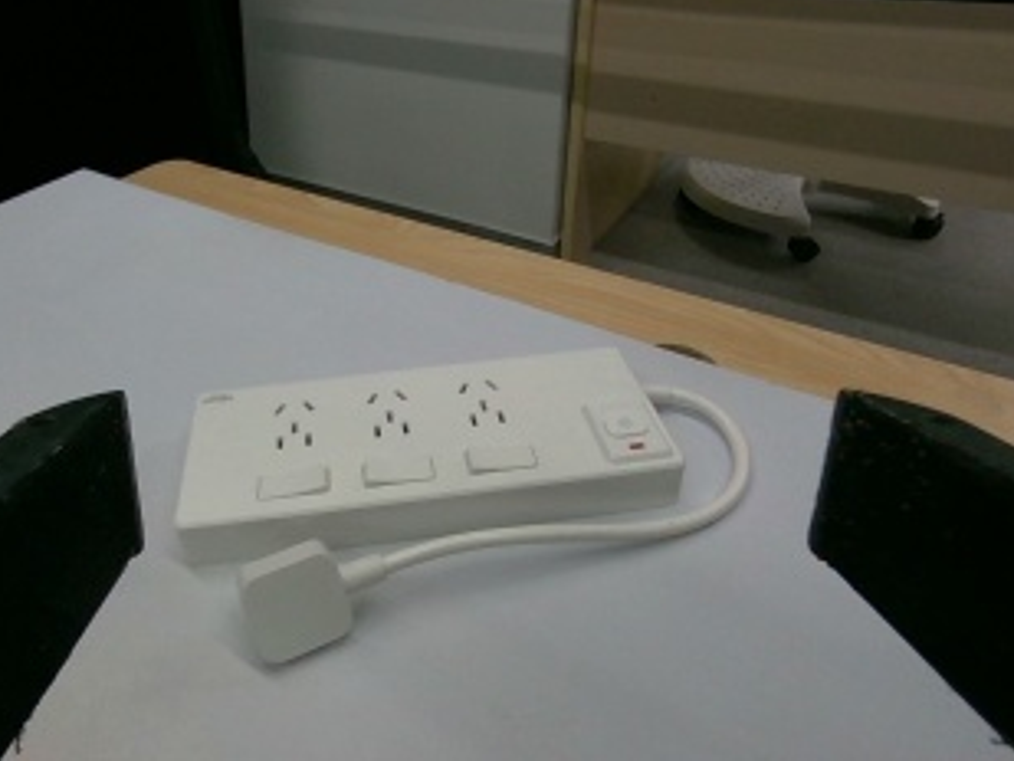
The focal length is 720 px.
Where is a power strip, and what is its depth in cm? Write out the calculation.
Position in the image: (454, 447)
Edges: (183, 481), (659, 426)
Size in the image = √((659 − 183)² + (481 − 426)²) = 479 px
True size ≈ 20.7 cm
Distance = focal length × true size / size in the image = 720 × 20.7 / 479 = 31.1 cm
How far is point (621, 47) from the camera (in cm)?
137.9
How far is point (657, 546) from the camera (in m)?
0.293
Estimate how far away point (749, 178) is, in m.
1.780
